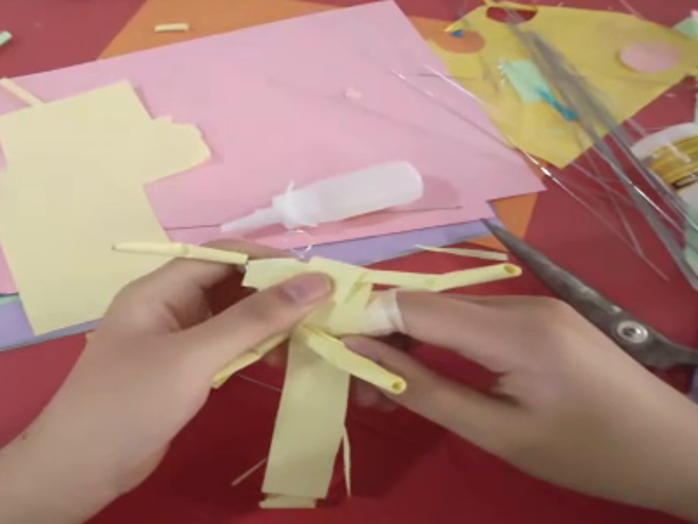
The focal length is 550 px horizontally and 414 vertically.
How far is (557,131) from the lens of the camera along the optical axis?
0.356 meters

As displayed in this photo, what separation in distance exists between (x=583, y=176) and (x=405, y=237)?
0.109 metres

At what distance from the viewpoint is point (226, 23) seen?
1.207 ft

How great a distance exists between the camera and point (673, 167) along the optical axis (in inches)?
13.10

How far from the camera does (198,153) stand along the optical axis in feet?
1.009

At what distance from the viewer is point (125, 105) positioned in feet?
1.041

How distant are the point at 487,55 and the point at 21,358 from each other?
1.206 feet

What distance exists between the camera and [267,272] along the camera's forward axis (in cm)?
20.0

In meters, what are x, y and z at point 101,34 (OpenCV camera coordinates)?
(-0.173, -0.219, 0.352)

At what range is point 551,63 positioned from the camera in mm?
382

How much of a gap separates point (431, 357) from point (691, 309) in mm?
168

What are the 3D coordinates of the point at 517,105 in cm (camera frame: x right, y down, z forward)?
(9.2, -12.2, 36.2)

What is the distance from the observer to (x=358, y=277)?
196mm

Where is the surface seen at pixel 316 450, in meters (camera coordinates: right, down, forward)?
(-0.014, 0.093, 0.214)

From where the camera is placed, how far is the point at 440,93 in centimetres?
35.8
